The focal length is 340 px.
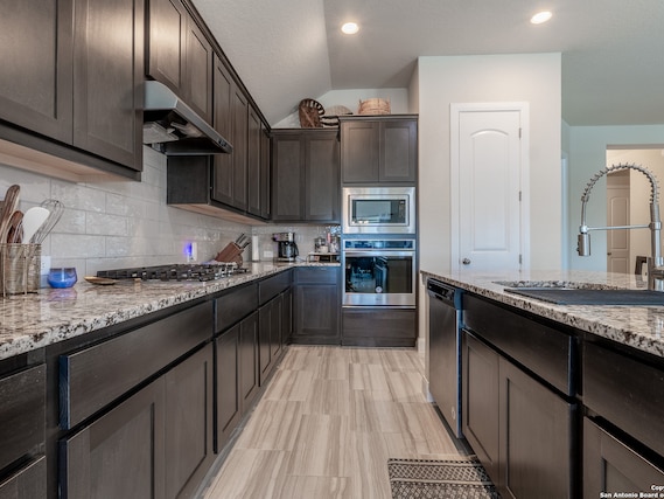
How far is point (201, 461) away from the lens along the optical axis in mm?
1313

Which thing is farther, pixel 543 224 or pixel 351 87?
pixel 351 87

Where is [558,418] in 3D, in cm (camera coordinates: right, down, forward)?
(58, 44, 88)

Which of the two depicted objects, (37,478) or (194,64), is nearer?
(37,478)

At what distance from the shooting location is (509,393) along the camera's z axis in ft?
3.81

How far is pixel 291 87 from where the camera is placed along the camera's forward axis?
3.55m

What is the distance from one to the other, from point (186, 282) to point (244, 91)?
208 cm

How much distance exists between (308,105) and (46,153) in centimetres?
336

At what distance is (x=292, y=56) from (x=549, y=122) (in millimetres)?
2537

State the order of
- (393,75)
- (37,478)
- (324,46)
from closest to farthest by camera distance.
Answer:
(37,478) → (324,46) → (393,75)

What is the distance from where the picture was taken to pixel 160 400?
39.7 inches

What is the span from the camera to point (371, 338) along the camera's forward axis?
3536 mm

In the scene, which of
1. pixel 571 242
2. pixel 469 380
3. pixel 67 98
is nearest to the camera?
pixel 67 98

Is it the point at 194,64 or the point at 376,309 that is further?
the point at 376,309

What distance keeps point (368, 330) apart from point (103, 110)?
9.64ft

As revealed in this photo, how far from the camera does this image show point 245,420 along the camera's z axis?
202cm

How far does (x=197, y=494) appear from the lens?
1.41 m

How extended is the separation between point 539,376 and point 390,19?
295cm

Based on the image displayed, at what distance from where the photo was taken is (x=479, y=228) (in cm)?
337

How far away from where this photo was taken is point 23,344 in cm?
55

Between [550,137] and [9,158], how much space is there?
397 cm

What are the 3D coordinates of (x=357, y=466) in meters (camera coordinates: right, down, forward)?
(0.12, 1.02, 1.60)

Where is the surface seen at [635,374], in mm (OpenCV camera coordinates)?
(573, 236, 650)
